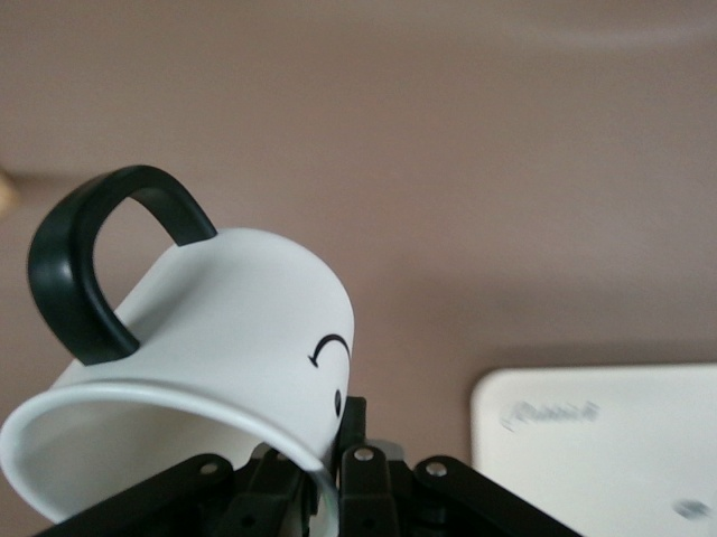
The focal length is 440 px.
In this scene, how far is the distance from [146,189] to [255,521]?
9.5 centimetres

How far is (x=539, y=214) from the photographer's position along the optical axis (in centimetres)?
41.2

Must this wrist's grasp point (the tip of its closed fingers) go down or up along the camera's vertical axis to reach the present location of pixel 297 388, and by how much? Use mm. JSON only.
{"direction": "up", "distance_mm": 31}

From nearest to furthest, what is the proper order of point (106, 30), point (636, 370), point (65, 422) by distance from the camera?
point (65, 422), point (636, 370), point (106, 30)

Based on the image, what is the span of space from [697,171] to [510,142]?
0.175 meters

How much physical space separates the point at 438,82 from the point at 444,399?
307 mm

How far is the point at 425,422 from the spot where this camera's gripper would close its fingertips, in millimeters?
281

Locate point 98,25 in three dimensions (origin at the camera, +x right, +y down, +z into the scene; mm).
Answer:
(-266, -250, 433)

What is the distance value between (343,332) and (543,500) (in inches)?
14.71

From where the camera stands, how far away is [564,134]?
0.408m

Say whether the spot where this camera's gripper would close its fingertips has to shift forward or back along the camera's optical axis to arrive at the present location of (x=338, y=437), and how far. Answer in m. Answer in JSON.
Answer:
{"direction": "back", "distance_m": 0.031}

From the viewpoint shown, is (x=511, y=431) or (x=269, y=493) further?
(x=511, y=431)

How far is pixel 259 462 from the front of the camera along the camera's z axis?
120mm

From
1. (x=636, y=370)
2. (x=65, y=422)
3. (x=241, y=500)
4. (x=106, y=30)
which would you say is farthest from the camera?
(x=106, y=30)

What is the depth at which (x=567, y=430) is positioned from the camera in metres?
0.411

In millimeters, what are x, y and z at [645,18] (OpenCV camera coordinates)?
(264, -237, 401)

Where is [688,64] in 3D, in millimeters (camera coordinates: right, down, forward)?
(302, -194, 399)

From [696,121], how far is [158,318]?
0.487 metres

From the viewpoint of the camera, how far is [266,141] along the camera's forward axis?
426mm

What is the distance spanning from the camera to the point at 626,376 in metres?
0.407

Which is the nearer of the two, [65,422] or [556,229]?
[65,422]

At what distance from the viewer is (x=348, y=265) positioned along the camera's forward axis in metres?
0.424

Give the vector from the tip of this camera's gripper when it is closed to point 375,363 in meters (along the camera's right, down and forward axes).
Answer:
(0.024, 0.026, 0.260)

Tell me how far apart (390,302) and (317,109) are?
202mm

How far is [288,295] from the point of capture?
0.458 ft

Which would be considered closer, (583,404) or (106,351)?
(106,351)

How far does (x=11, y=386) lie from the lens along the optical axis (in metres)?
0.448
